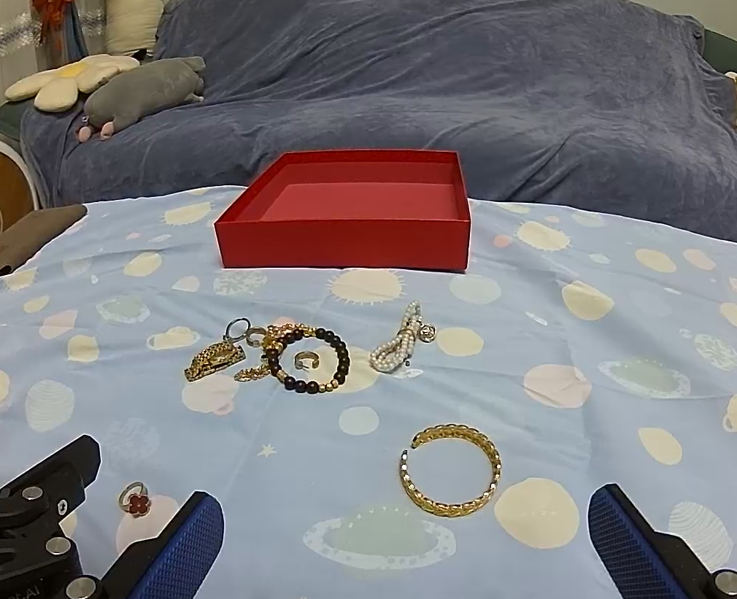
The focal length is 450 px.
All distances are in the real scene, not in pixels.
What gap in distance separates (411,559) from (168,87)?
150.8cm

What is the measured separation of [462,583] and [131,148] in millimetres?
1271

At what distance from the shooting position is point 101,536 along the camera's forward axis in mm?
194

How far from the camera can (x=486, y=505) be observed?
0.214 metres

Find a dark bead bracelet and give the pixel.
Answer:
(311,362)

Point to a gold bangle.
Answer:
[451, 481]

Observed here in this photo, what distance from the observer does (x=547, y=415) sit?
26.5cm

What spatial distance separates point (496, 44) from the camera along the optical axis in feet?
3.933

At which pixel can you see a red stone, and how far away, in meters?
[136, 497], 0.219 meters

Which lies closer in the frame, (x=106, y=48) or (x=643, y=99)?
(x=643, y=99)

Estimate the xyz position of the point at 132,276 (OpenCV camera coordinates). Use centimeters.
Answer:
(-25.2, -3.2, 43.5)

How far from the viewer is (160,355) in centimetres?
32.4

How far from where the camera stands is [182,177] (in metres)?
1.069

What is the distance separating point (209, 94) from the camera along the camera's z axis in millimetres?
1426

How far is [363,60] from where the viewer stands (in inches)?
49.36

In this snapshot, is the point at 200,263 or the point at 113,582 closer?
the point at 113,582

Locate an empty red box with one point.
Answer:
(345, 214)

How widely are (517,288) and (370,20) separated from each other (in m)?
1.240

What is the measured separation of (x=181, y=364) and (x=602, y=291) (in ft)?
1.222

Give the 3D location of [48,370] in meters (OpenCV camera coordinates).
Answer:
(-0.277, 0.050, 0.312)
